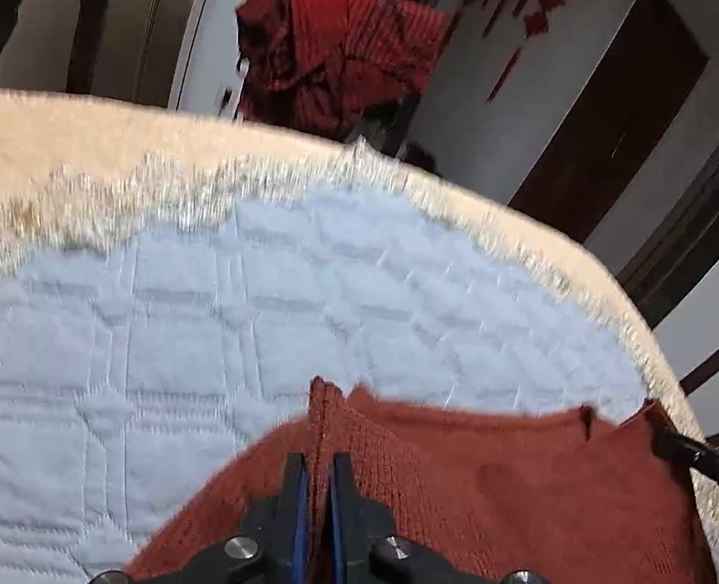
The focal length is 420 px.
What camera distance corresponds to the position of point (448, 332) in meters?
0.281

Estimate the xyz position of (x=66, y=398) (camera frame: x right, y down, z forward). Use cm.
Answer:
(-12.0, 4.0, 14.0)

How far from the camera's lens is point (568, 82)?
6.451ft

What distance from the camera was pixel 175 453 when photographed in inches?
5.79

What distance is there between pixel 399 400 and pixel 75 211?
0.734 feet

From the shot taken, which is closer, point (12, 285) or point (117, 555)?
point (117, 555)

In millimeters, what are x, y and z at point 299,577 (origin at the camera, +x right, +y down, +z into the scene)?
(-10, 53, 66)

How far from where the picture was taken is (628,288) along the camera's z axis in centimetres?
256.5

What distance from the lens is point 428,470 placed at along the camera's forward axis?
17.6cm

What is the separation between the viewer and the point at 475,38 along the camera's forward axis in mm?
2516

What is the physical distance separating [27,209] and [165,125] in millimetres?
176

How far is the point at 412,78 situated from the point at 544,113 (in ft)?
5.287

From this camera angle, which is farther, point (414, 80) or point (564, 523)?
point (414, 80)

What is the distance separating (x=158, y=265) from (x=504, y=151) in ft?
8.246

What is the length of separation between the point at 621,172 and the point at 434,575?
317.9 centimetres

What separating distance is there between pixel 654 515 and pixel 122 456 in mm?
335

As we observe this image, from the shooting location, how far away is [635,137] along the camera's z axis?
7.585 feet

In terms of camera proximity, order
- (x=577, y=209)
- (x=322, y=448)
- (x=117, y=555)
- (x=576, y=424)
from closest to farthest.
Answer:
(x=117, y=555), (x=322, y=448), (x=576, y=424), (x=577, y=209)

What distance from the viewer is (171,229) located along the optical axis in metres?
0.239

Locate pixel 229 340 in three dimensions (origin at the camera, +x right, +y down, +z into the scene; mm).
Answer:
(-63, 23, 200)

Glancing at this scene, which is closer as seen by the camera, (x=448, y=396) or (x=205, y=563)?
(x=205, y=563)

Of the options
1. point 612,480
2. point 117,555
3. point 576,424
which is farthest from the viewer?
point 576,424

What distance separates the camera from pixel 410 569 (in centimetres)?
6.6
